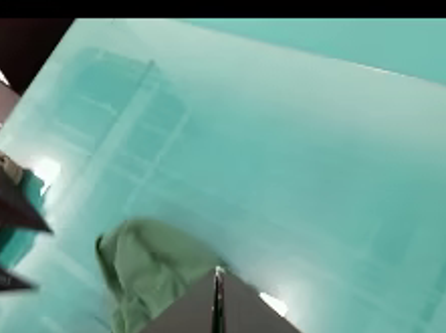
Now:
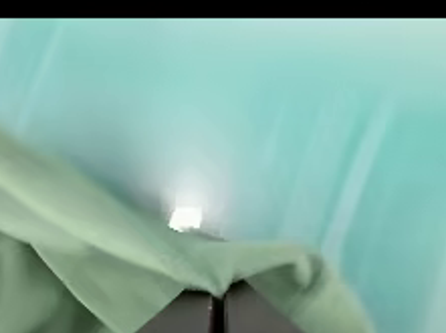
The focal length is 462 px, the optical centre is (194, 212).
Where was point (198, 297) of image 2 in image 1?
on the gripper
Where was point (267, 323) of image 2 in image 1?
on the gripper
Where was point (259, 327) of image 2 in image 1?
on the gripper
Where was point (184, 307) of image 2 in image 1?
on the gripper
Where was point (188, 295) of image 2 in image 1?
on the gripper
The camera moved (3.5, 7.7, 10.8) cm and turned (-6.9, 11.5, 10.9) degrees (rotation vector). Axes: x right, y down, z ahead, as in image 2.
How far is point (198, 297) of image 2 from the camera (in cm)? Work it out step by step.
In image 1: it moves with the camera, so can't triangulate
Depth by eye ≈ 13.8 cm
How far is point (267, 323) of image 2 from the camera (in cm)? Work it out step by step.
In image 1: it moves with the camera, so can't triangulate
Depth by eye ≈ 11.9 cm
